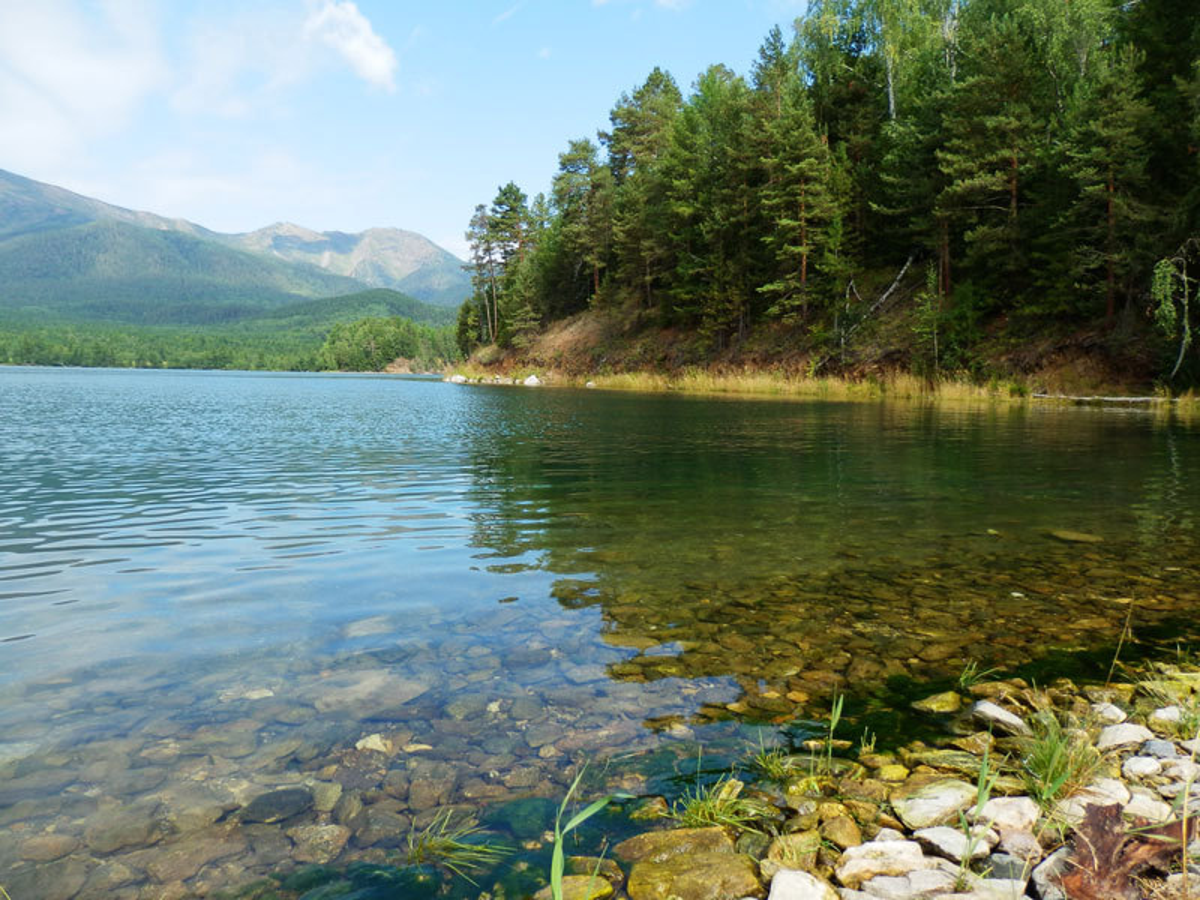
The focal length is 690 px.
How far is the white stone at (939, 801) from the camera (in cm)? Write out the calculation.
Edge pixels: (894, 813), (977, 794)
Physical size ≈ 36.6 cm
Size in the image = sqrt((977 - 894)^2 + (813 - 794)^2) = 85 px
Depth = focal length * physical size / size in the image = 690 * 36.6 / 85 = 297.1 cm
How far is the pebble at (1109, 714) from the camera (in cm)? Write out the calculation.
Edge pixels: (1093, 712), (1126, 712)
Physical size ≈ 18.3 cm
Size in the image = 1126 - 1093 = 33 px
Depth = focal length * physical size / size in the image = 690 * 18.3 / 33 = 382.6 cm
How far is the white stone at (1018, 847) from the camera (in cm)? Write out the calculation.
Edge pixels: (999, 834), (1043, 852)
Physical size ≈ 17.9 cm
Size in the image = sqrt((1043 - 999)^2 + (852 - 834)^2) = 48 px
Depth = focal length * physical size / size in the image = 690 * 17.9 / 48 = 257.3 cm
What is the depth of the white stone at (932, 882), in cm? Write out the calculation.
Edge pixels: (910, 889), (957, 877)
Physical size ≈ 16.8 cm
Size in the image = sqrt((957 - 910)^2 + (889 - 877)^2) = 49 px
Depth = focal length * physical size / size in the image = 690 * 16.8 / 49 = 236.6 cm
